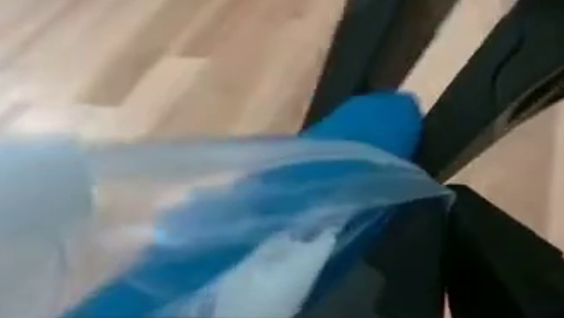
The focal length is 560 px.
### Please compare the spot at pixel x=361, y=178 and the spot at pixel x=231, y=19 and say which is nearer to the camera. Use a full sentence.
For the spot at pixel x=361, y=178 versus the spot at pixel x=231, y=19, closer to the camera is the spot at pixel x=361, y=178.

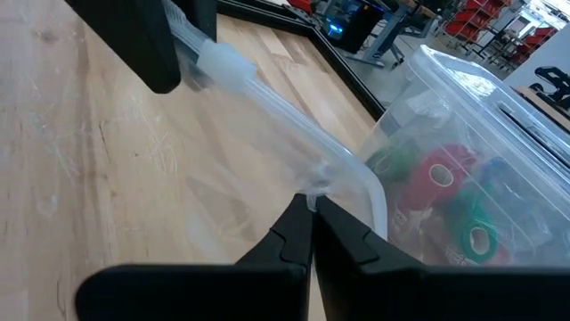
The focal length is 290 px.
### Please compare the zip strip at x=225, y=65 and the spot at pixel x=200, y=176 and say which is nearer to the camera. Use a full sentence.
For the zip strip at x=225, y=65 versus the spot at pixel x=200, y=176, closer to the camera is the zip strip at x=225, y=65.

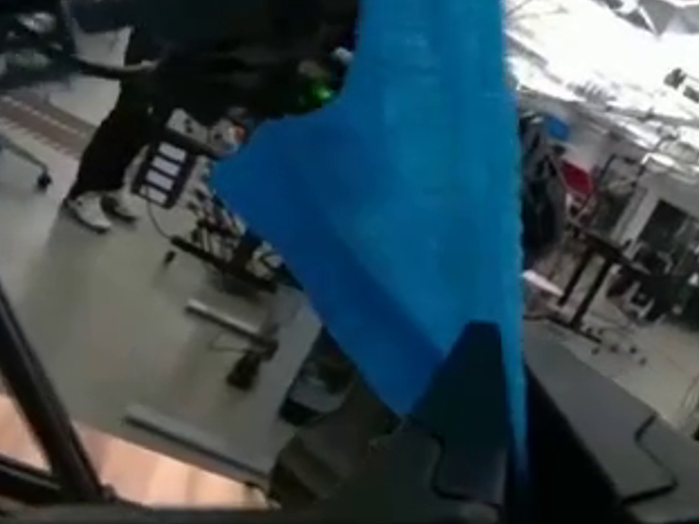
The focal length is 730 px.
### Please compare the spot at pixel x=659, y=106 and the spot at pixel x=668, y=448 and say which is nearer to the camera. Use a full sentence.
For the spot at pixel x=659, y=106 versus the spot at pixel x=668, y=448, closer to the camera is the spot at pixel x=668, y=448.

